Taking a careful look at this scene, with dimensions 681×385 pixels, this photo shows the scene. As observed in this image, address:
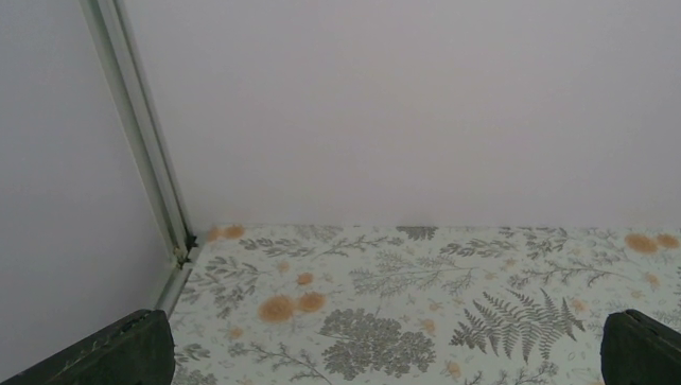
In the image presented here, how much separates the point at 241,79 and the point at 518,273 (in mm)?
419

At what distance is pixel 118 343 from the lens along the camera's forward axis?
8.2cm

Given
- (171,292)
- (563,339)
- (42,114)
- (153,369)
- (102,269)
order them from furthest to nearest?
(171,292) > (102,269) > (563,339) > (42,114) > (153,369)

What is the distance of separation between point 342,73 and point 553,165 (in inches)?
11.79

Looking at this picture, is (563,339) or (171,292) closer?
(563,339)

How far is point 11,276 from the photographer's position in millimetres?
402

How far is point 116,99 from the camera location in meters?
0.54

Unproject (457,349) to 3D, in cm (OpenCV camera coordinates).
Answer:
(12.7, 17.0, 49.6)

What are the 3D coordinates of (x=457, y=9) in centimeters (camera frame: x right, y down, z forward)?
(12.6, -19.7, 47.3)

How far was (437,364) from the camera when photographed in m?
0.48

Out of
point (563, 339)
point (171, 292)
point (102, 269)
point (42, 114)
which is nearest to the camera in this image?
point (42, 114)

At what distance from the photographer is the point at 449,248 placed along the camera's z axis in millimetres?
619

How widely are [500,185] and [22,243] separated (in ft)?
1.72

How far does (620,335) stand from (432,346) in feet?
1.45

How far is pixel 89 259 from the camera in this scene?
0.50 metres

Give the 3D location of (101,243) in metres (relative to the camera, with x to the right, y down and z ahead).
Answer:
(-0.258, 0.054, 0.522)

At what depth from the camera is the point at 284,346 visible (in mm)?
516

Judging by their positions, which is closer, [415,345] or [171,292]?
[415,345]

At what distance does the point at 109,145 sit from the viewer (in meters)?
0.53

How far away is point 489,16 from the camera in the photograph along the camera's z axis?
1.558 ft

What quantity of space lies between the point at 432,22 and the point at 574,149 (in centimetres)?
25.0

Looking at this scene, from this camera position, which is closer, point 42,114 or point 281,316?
point 42,114

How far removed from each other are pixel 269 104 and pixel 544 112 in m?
0.34
